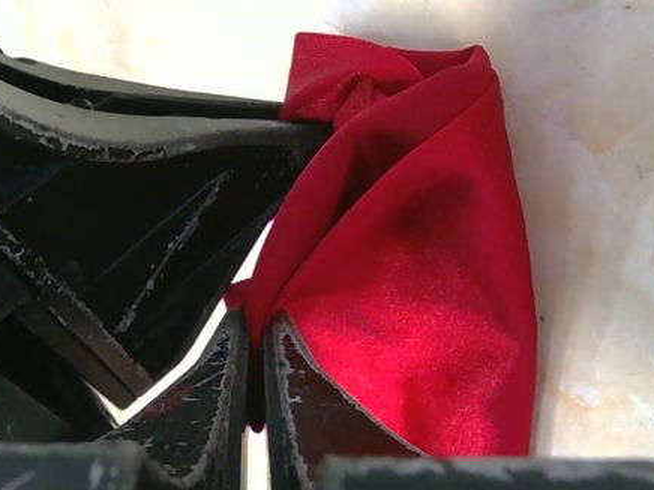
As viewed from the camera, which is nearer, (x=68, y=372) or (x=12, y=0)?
(x=68, y=372)

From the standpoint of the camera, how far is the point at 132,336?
14.5cm

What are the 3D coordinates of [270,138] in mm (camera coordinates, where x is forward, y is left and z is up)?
(155, 14, 26)

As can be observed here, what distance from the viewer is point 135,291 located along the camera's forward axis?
142 mm

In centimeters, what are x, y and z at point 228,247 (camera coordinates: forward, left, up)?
(15.9, 2.4, -0.1)

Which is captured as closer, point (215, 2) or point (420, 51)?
point (420, 51)

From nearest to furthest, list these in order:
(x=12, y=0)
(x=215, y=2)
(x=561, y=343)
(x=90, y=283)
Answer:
(x=90, y=283) → (x=561, y=343) → (x=215, y=2) → (x=12, y=0)

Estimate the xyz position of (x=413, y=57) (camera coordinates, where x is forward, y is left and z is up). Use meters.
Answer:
(0.170, -0.022, 0.049)

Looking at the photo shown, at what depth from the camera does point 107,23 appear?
0.310m

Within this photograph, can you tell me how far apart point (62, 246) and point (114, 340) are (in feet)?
0.086

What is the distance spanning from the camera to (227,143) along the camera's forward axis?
0.143 m

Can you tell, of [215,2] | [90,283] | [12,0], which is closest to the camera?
[90,283]

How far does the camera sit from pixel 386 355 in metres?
0.171

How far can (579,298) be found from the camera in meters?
0.155

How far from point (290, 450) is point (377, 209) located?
0.084m

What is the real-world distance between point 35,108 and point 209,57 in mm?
144

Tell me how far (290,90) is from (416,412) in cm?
9.4

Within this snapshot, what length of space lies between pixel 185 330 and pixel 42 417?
40 millimetres

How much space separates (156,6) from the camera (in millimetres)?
271

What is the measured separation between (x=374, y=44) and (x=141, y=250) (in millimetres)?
84

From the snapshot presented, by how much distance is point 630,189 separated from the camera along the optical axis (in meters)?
0.141

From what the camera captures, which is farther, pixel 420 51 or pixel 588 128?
pixel 420 51

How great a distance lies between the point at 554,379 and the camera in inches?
6.45
